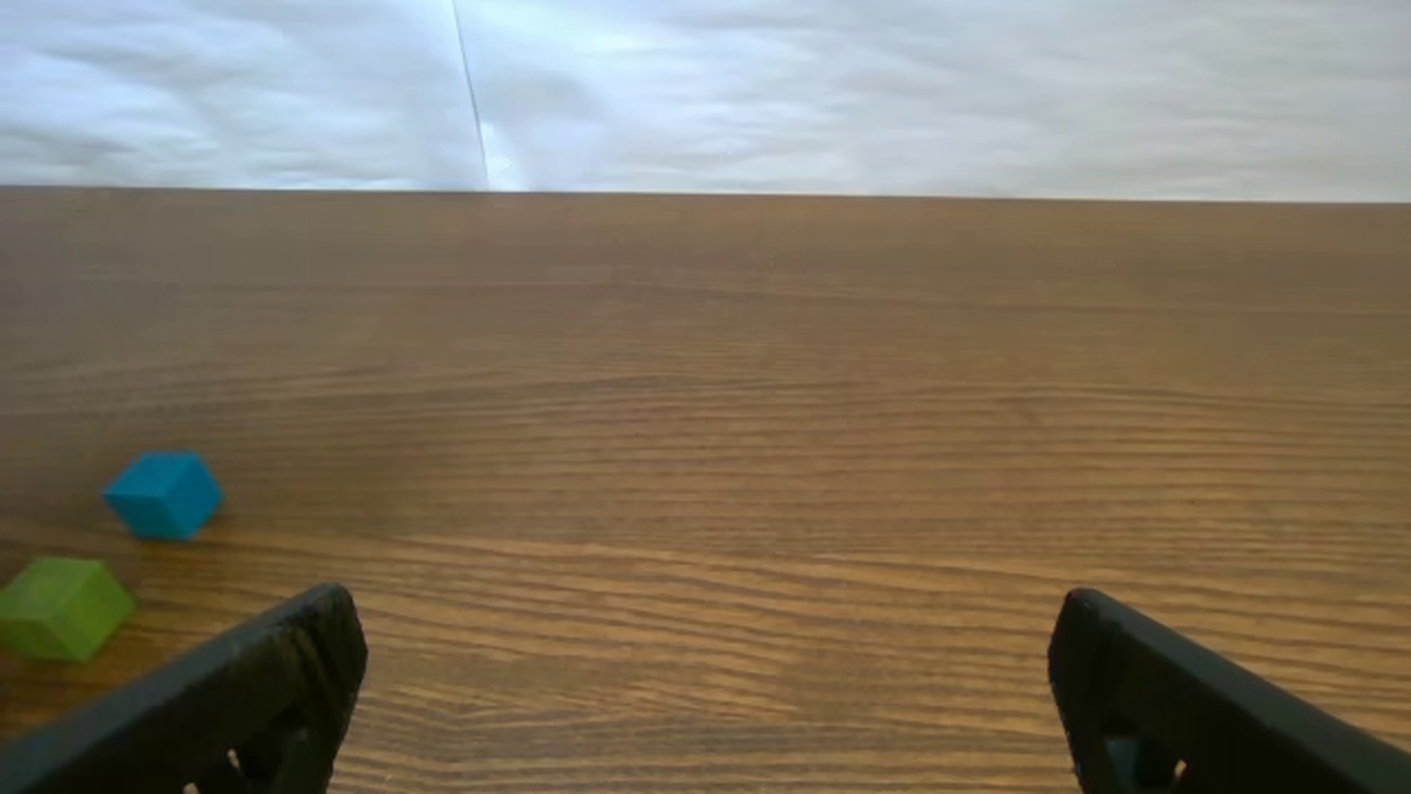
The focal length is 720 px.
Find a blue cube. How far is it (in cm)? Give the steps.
Location: (164, 495)
Edges: (130, 531), (201, 459)
Span in pixels = √((201 − 130)² + (531 − 459)²) = 101 px
Actual span ≈ 4.1 cm
Distance = focal length × actual span / span in pixels = 720 × 4.1 / 101 = 29.2 cm
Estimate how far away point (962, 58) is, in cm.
52.1
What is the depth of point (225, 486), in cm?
33.8
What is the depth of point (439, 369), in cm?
40.9
